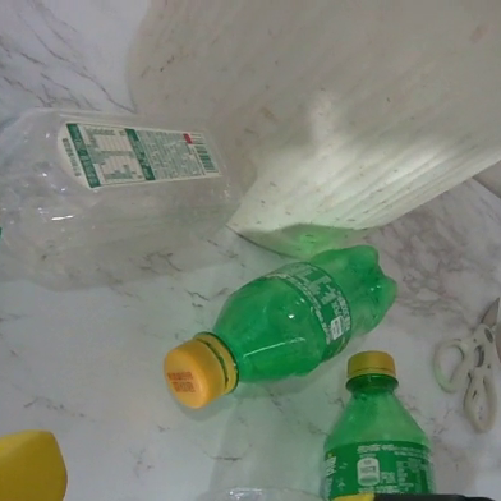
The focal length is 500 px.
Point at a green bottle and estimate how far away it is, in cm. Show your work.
Pixel: (289, 320)
Opposite edges: (254, 280), (301, 373)
Size in the image = √((301 - 254)² + (373 - 280)²) = 104 px
Actual size ≈ 5.5 cm
Depth = focal length · actual size / size in the image = 500 · 5.5 / 104 = 26.4 cm
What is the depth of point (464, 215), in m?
0.61
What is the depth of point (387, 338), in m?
0.40
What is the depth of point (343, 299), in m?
0.28
